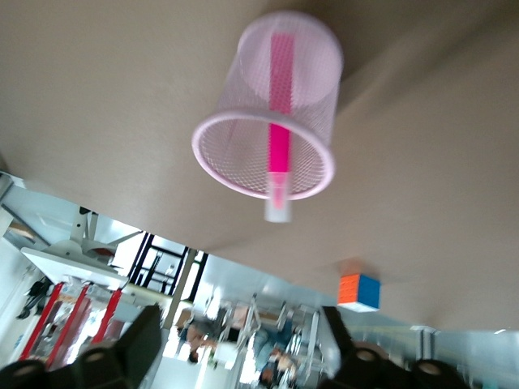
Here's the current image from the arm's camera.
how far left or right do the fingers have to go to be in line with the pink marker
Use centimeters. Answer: 2.2 cm right
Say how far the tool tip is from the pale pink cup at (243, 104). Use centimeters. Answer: ~11.8 cm
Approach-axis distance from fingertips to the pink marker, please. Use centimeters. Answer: ~7.3 cm
